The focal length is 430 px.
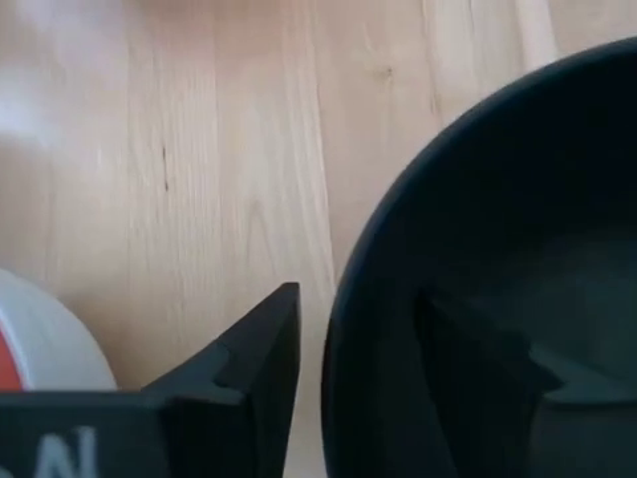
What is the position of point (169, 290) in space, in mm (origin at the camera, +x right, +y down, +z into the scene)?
(-63, 22, 183)

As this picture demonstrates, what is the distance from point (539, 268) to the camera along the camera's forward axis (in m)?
0.127

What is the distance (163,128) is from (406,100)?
0.110 m

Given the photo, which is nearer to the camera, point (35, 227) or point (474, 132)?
point (474, 132)

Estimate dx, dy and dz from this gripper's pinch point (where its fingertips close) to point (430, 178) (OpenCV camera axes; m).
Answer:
(0.017, -0.032, -0.012)

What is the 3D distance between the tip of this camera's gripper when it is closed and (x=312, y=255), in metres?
0.064

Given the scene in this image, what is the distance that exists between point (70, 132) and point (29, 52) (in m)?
0.060

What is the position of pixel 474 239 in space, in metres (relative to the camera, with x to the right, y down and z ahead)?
(0.042, 0.000, 0.118)

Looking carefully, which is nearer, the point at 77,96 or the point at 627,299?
the point at 627,299

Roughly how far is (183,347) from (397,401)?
9.9cm

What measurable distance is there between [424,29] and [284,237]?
0.334 ft

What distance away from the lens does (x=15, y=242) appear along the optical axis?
0.206m

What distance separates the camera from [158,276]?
18.5 centimetres

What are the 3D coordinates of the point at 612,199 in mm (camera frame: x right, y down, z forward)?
(79, -11, 118)

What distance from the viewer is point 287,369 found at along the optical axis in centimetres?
9.3

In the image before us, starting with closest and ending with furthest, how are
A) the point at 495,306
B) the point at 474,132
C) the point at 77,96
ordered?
the point at 474,132
the point at 495,306
the point at 77,96

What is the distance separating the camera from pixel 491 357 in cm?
6.9

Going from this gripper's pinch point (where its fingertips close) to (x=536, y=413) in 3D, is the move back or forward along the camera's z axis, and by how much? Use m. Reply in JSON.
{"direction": "back", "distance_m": 0.053}

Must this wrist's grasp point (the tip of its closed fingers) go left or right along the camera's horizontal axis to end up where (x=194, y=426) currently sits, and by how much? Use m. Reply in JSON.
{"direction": "left", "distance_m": 0.022}

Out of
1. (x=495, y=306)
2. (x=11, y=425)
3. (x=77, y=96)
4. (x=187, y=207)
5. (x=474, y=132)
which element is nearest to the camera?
(x=11, y=425)

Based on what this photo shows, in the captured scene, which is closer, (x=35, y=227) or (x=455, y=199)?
(x=455, y=199)

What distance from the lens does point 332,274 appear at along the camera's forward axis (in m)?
0.168

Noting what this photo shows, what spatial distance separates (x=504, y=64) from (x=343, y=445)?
149 mm

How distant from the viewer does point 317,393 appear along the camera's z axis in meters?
0.162

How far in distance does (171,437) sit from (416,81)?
16.6 centimetres

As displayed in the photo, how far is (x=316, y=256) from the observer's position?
0.171 m

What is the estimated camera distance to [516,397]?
0.201 feet
